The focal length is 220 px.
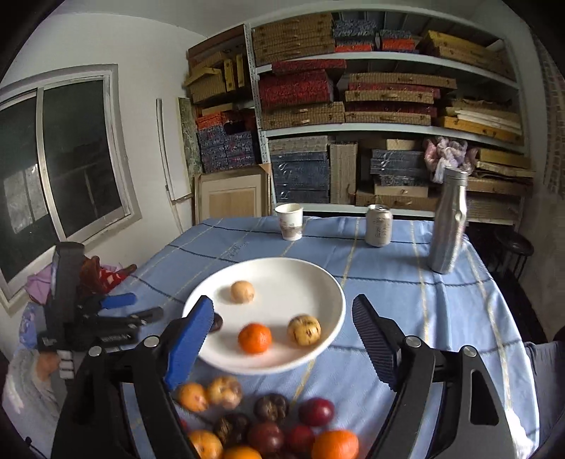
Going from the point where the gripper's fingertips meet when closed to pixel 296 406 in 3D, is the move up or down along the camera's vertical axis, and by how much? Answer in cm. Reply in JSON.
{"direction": "down", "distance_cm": 15.5}

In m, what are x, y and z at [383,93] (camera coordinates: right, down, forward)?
(0.558, -0.830, 0.920)

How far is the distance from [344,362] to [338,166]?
1246 millimetres

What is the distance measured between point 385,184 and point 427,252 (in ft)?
2.88

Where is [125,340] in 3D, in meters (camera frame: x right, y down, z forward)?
(-0.158, 0.099, 0.158)

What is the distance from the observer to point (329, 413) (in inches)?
6.49

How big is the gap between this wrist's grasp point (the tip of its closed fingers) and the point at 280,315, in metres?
0.22

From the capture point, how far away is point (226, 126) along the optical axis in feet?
4.89

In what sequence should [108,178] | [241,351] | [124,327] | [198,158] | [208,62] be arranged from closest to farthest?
[124,327] < [241,351] < [108,178] < [208,62] < [198,158]

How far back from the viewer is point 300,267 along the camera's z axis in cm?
40.9

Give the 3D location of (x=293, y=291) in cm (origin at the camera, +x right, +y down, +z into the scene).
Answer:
(1.7, 9.1, 38.0)

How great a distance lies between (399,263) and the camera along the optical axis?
416 mm

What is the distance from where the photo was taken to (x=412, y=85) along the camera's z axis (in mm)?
870

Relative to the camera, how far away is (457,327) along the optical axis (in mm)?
240

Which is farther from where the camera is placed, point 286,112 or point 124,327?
point 286,112

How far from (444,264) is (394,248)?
0.446ft

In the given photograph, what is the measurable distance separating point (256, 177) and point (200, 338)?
1.39 metres

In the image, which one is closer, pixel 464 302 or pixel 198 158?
pixel 464 302

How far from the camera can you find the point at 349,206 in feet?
4.41

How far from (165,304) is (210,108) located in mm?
1635

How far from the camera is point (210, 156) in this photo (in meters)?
1.60

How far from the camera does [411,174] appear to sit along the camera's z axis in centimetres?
110.1

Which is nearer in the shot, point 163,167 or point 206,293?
point 206,293

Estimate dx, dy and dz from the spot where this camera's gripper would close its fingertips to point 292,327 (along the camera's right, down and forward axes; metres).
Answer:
(0.010, 0.074, 0.134)

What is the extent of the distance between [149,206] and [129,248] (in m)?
0.33

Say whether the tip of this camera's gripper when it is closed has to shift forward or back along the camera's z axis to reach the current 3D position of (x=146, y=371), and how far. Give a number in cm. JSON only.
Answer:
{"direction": "back", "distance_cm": 7.4}

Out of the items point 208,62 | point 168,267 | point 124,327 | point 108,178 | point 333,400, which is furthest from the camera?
point 208,62
